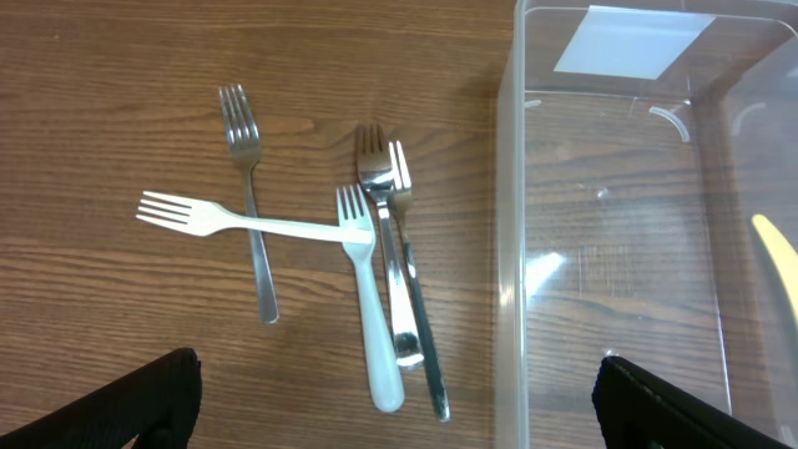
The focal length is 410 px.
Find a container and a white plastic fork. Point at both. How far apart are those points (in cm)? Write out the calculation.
Container: at (646, 126), depth ≈ 32.8 cm
White plastic fork: at (197, 217), depth ≈ 30.5 cm
Difference across the image ≈ 36.2 cm
Depth difference = 32.8 - 30.5 = 2.3 cm
Distance = sqrt(difference across the image^2 + depth difference^2) = sqrt(36.2^2 + 2.3^2) = 36.3 cm
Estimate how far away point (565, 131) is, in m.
0.327
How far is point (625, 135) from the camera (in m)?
0.326
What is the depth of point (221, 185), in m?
0.316
